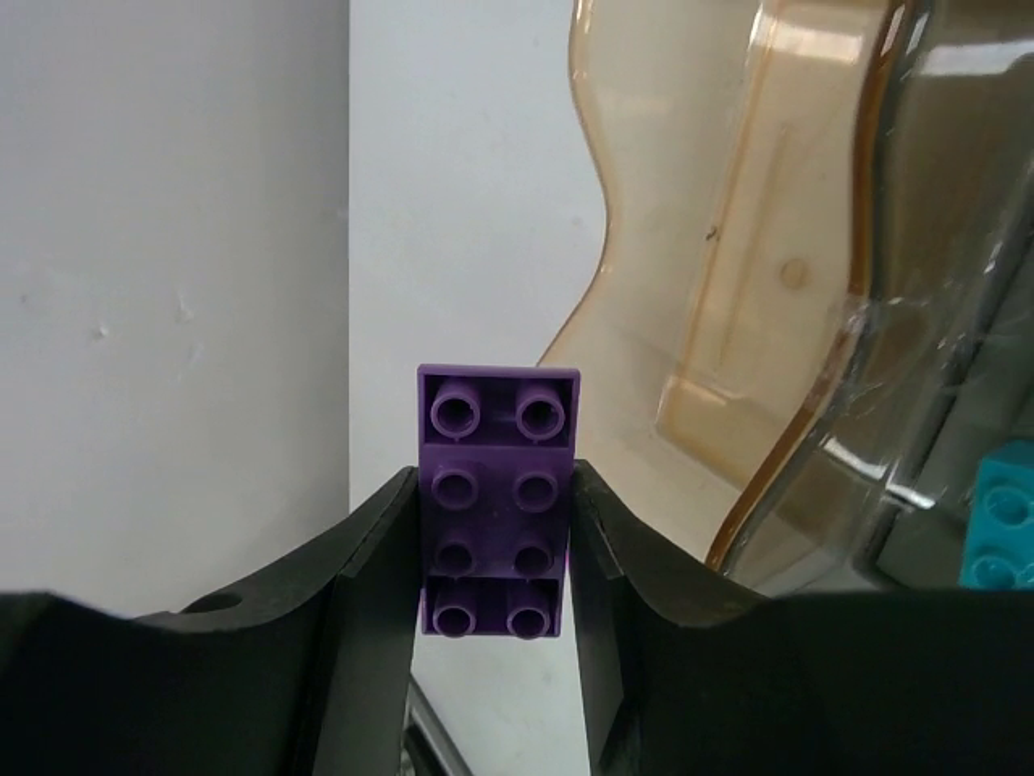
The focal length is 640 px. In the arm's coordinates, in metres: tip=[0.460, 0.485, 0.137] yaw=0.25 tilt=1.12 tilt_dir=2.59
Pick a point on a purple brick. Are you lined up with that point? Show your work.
Purple brick: pixel (496, 424)
Spot straight below the gripper: (757, 420)
Offset right in the picture ≈ 0.013 m, ignoring height (the point only appears left of the landing spot because of the viewpoint)
Offset up in the picture ≈ 0.015 m
Picture right, in the arm's axes = (cos(yaw), sin(yaw)) = (cos(0.25), sin(0.25)) = (0.969, 0.247)
Picture up, in the arm's axes = (-sin(yaw), cos(yaw)) = (-0.247, 0.969)
Move = offset right · picture right + offset up · picture up = 0.013 · (0.969, 0.247) + 0.015 · (-0.247, 0.969) = (0.009, 0.018) m
Goal = tip + move = (0.460, 0.485) + (0.009, 0.018) = (0.469, 0.503) m
Length of the move = √(0.009² + 0.018²) = 0.02012 m
Lined up (within 0.02 m)? 0.02012 ≥ 0.02, so no
